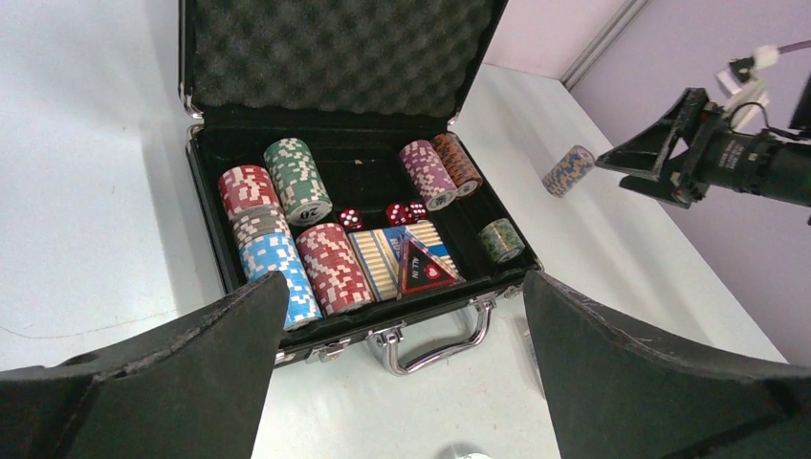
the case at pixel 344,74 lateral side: Left
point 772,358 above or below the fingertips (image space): Below
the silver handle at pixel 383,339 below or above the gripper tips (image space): Below
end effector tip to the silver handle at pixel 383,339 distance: 16 cm
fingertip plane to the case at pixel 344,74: 28 cm
